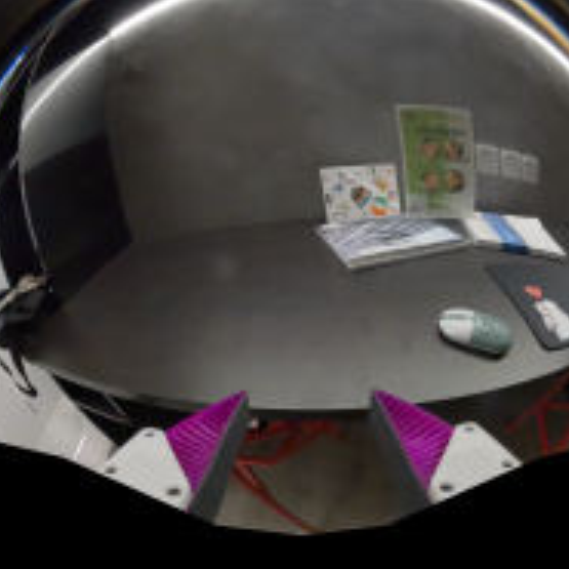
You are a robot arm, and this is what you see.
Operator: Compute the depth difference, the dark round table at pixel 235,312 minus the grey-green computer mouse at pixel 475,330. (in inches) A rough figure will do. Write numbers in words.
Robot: Six inches
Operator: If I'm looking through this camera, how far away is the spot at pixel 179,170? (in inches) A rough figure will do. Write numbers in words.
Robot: Twenty-nine inches
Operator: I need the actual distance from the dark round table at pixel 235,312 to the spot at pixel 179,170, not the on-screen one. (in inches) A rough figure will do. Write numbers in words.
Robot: Twenty-two inches
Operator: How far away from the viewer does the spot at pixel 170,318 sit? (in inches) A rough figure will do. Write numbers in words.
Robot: Seventeen inches
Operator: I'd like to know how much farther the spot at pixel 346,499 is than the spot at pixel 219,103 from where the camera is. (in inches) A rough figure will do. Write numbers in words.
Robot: Nine inches
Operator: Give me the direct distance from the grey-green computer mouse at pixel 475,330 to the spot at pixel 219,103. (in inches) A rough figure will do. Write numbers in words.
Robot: Thirty-one inches
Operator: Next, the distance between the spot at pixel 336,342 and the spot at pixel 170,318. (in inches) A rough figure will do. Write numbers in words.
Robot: Eleven inches
